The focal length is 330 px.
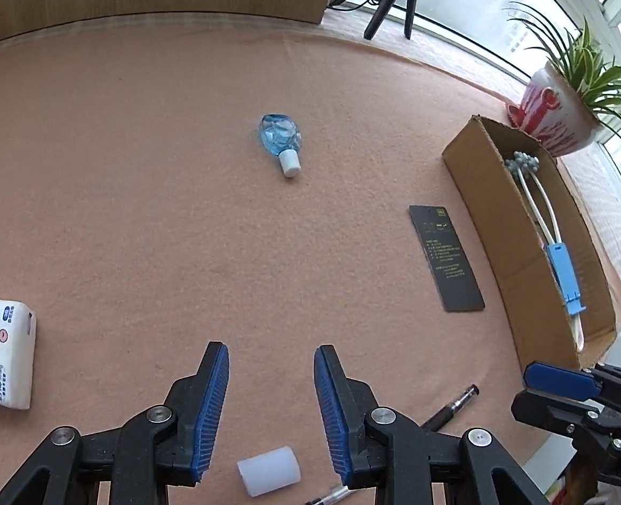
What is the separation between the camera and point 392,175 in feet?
0.920

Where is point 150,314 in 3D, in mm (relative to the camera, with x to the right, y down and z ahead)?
(-87, 33, 161)

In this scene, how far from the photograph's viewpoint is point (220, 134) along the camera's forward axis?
0.765ft

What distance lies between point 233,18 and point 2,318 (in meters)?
0.411

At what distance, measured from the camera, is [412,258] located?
9.66 inches

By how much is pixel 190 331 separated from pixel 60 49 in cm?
33.4

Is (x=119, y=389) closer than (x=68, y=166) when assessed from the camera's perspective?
Yes

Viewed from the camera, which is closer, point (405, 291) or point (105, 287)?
point (105, 287)

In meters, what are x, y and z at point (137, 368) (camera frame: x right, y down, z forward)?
(-0.089, 0.061, 0.146)

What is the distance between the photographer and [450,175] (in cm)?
31.7

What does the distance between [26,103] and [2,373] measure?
23.5 centimetres

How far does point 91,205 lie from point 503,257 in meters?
0.329

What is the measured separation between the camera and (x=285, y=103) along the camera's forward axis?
27.5 cm

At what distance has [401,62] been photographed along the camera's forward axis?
417 millimetres

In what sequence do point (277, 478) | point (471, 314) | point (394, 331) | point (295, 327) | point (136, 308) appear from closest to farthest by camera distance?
point (277, 478)
point (136, 308)
point (295, 327)
point (394, 331)
point (471, 314)

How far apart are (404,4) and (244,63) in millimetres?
493

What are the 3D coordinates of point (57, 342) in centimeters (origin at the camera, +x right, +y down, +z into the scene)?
(-13.4, 4.8, 13.3)

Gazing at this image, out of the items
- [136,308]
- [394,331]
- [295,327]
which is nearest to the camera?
[136,308]

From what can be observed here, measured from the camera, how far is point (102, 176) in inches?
7.22

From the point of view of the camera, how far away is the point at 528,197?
12.10 inches

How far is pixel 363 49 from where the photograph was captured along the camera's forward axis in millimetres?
391

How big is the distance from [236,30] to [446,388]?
0.417 m

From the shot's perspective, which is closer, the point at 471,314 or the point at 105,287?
the point at 105,287
